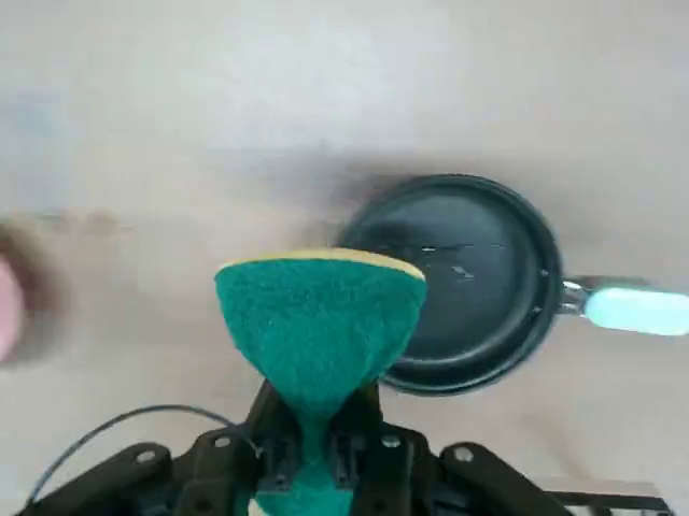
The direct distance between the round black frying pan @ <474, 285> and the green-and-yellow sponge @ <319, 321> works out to 21.0 cm.
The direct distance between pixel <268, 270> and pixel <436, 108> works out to 19.7 cm.
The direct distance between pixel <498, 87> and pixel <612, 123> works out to 8.0 cm.
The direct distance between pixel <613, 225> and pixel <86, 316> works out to 40.4 cm.
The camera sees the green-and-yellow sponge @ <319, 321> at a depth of 12.5 cm.
